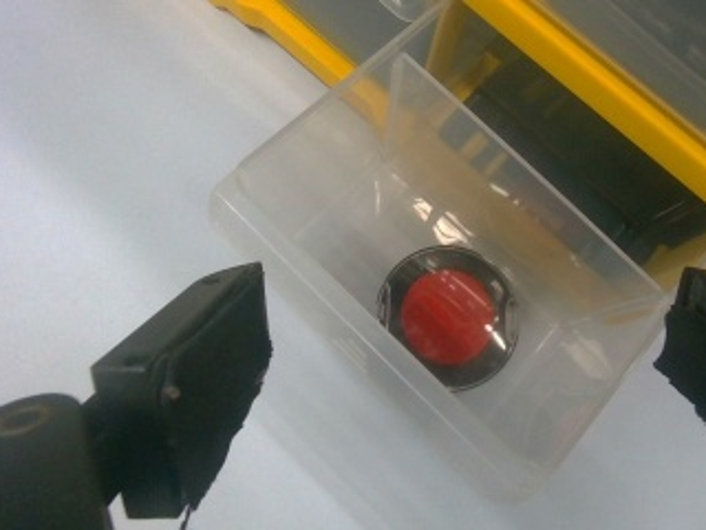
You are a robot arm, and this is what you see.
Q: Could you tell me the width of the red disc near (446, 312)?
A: Approximately 0.039 meters
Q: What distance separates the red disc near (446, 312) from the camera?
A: Approximately 0.200 meters
